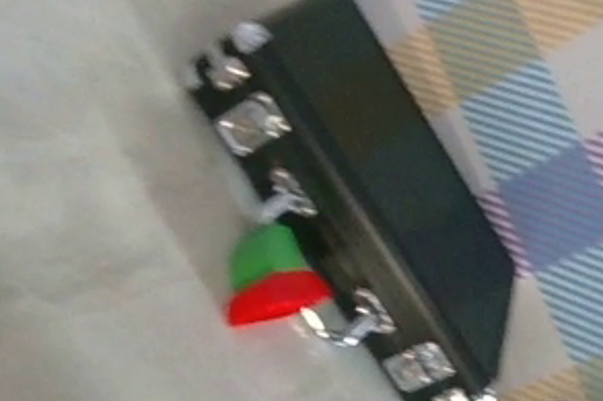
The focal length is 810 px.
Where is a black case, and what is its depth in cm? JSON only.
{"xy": [400, 231], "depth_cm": 53.4}
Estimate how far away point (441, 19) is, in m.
0.78
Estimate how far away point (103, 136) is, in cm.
42.8
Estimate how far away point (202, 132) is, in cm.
51.0
